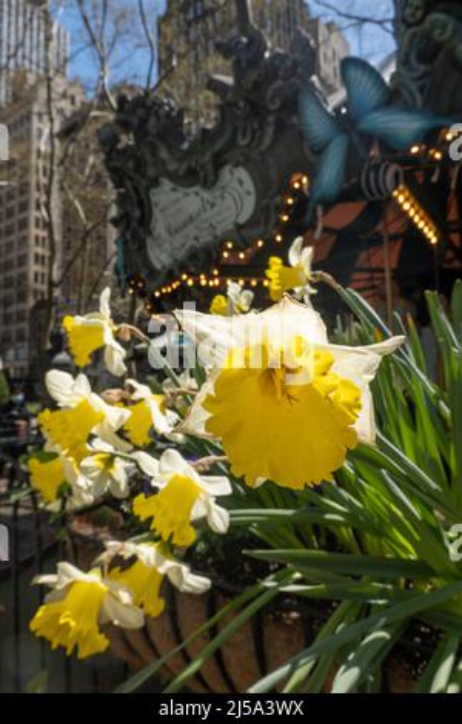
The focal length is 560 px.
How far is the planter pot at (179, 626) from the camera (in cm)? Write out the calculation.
Edges: (109, 638), (316, 626)
True size ≈ 13.9 cm
Size in the image = √((316 - 109)² + (638 - 626)²) = 207 px
Depth = focal length · true size / size in the image = 560 · 13.9 / 207 = 37.6 cm
